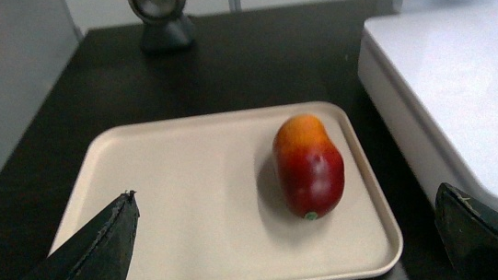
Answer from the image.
What is the separation between the fingertips and the beige tray? Answer in inches. Just the number. 10.0
